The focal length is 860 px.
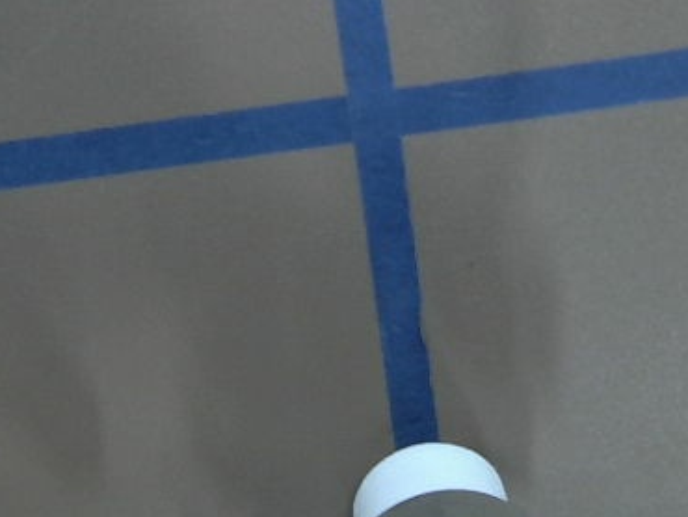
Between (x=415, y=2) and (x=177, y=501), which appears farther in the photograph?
(x=177, y=501)

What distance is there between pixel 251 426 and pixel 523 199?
7.7 cm

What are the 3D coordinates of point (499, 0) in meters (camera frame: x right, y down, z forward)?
(0.032, -0.053, 0.175)

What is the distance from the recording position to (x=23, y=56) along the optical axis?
0.592 ft

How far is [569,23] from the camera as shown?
6.89 inches

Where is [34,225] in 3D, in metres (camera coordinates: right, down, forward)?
(-0.066, -0.007, 0.187)

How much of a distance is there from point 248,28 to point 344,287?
58 millimetres

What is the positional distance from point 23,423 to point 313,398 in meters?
0.06

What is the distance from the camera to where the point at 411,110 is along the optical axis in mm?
179

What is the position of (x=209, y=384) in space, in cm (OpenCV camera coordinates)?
(-2.9, 2.7, 19.2)

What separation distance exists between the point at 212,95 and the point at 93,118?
0.03m

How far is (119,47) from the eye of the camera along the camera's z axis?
0.18 meters

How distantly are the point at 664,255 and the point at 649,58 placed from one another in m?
0.04

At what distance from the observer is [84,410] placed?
194 mm

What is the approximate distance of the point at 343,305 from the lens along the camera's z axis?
0.615 ft

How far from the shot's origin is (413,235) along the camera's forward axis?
18.4 cm

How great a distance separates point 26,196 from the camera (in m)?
0.19

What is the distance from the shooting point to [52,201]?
0.19 m

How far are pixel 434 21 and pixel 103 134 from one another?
0.07 meters
